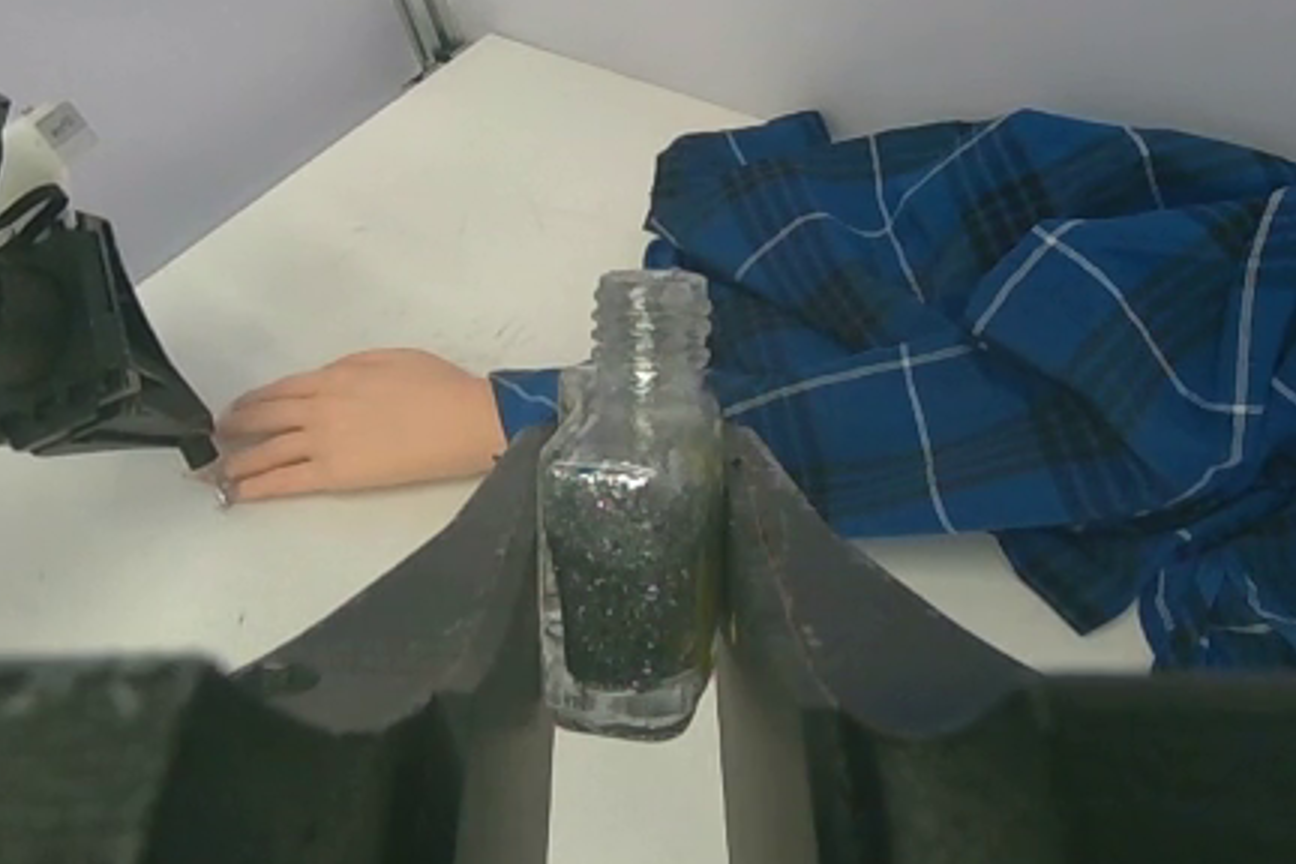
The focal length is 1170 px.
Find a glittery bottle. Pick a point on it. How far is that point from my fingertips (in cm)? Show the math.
Where the fingertips would meet: pixel (640, 458), depth ≈ 14.9 cm
Glittery bottle: pixel (631, 463), depth ≈ 10.8 cm
Ahead = object depth − fingertip depth = 10.8 − 14.9 = -4.1 cm
Right of the fingertips ≈ 0.0 cm
Down from the fingertips ≈ -0.4 cm
Straight-line distance = √(ahead² + right² + down²) = √((-4.1)² + 0.0² + (-0.4)²) = 4.1 cm
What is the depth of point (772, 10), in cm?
67.6
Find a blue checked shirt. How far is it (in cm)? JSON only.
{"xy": [1252, 397], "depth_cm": 42.2}
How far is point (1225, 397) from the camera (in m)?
0.424
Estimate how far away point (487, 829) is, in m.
0.082
